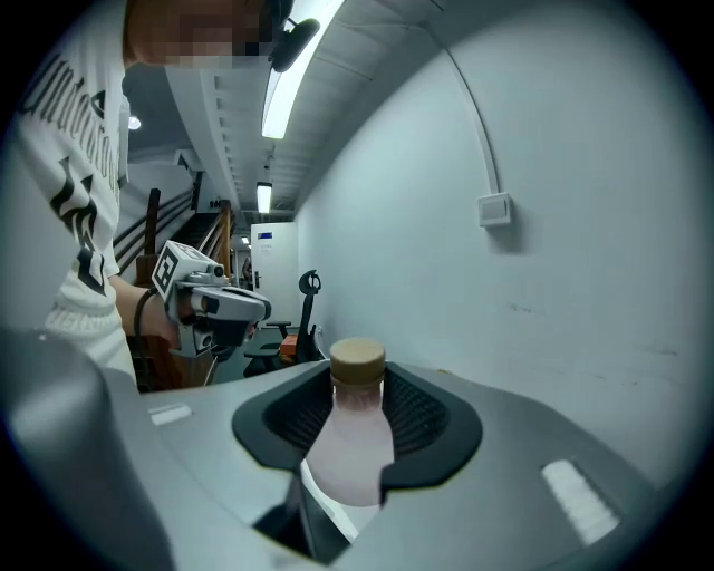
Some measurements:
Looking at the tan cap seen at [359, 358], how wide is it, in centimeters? Around 3.1 cm, I'd say.
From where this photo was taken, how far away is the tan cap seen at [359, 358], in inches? About 3.6 in.
